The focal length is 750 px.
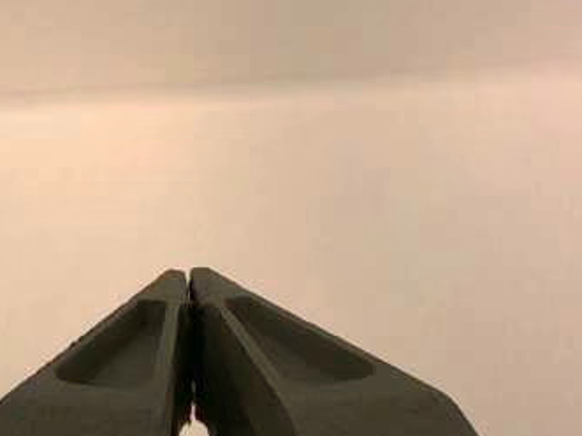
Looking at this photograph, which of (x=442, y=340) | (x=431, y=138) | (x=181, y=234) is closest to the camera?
(x=442, y=340)

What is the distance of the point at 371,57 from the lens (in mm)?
615

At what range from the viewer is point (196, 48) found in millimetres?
598

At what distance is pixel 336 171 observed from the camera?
1.929 ft

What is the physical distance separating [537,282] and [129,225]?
0.919 feet

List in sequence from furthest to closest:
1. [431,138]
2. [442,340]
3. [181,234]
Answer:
[431,138], [181,234], [442,340]

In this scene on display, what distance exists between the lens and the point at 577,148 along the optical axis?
1.966 feet

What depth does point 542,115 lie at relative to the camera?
0.626 meters

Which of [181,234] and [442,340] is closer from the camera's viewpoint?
[442,340]

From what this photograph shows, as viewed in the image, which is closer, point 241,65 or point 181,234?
point 181,234

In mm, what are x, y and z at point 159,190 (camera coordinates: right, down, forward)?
(-104, -21, 577)

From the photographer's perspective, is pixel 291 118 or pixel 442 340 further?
pixel 291 118

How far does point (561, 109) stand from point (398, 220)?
177mm

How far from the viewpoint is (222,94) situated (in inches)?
24.97

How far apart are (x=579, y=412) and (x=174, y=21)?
1.244 feet

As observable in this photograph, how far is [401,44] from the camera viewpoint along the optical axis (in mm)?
606

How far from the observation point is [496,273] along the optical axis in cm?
52.7

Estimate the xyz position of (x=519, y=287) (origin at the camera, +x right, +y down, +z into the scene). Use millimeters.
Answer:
(142, 43, 519)

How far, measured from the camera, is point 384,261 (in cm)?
53.2

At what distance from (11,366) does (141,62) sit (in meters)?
0.269

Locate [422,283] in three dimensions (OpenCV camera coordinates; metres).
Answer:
(0.083, 0.043, 0.522)

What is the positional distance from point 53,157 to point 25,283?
12.9 cm

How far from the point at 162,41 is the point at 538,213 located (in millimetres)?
305
